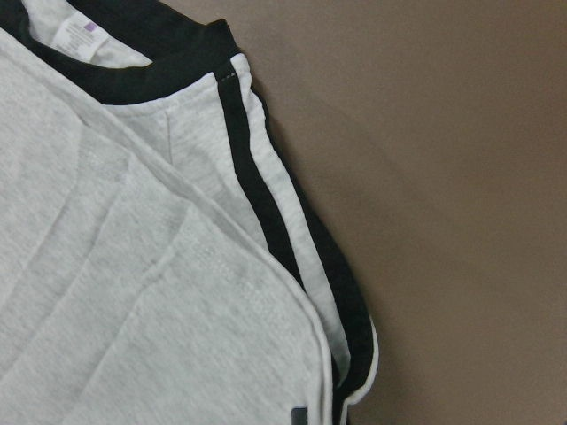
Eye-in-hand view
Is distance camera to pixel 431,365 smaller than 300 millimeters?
Yes

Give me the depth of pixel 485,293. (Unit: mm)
The depth is 188 millimeters.

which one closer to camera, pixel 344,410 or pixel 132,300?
Pixel 344,410 sits closer.

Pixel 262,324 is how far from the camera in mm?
About 183 millimeters.

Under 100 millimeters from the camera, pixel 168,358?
No

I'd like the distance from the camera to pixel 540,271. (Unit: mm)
Roughly 184 millimeters.

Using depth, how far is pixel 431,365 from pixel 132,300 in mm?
I get 146 millimeters.

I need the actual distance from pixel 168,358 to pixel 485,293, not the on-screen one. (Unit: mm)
Roughly 151 millimeters in a straight line.

